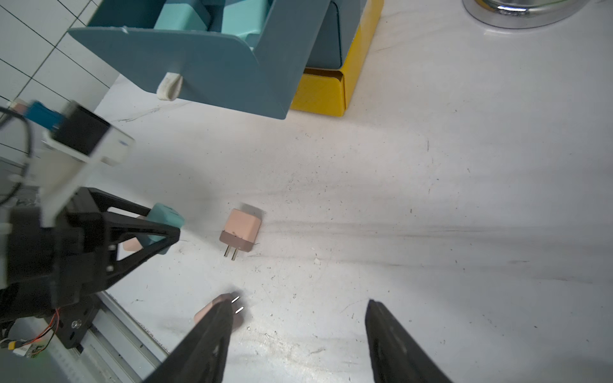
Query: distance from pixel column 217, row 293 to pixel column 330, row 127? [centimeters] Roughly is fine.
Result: Approx. 28 centimeters.
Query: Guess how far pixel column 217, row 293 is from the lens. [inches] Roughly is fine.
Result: Approx. 12 inches.
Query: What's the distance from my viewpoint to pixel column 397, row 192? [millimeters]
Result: Approx. 273 millimeters.
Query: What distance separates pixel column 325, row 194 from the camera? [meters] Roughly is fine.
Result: Approx. 0.30 meters.
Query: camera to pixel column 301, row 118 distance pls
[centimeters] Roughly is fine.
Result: Approx. 35 centimeters.
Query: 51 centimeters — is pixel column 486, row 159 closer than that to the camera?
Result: Yes.
